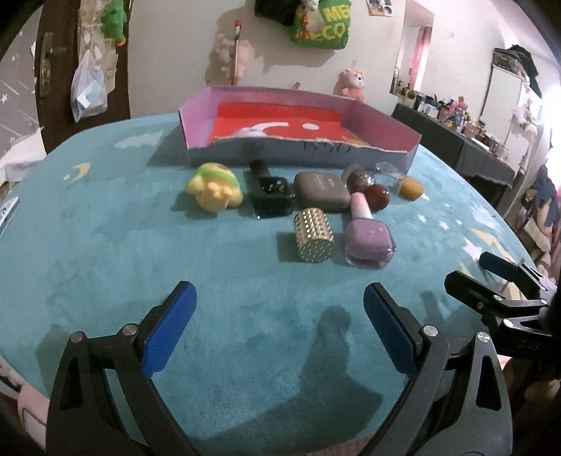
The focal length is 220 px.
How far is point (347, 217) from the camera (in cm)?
19.1
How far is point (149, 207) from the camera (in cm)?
17.1
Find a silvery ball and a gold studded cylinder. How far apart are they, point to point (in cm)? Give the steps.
Silvery ball: pixel (357, 175), depth ~ 20.8 cm
Gold studded cylinder: pixel (313, 235), depth ~ 13.6 cm
Gap in the image plane ~ 8.2 cm
Depth gap = 20.8 - 13.6 = 7.2 cm
Total distance = sqrt(gap in the image plane**2 + depth gap**2) = sqrt(8.2**2 + 7.2**2) = 10.9 cm
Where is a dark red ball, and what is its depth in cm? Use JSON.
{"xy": [377, 196], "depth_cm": 19.4}
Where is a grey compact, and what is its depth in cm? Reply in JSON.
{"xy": [320, 191], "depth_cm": 18.5}
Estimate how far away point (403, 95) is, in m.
1.200
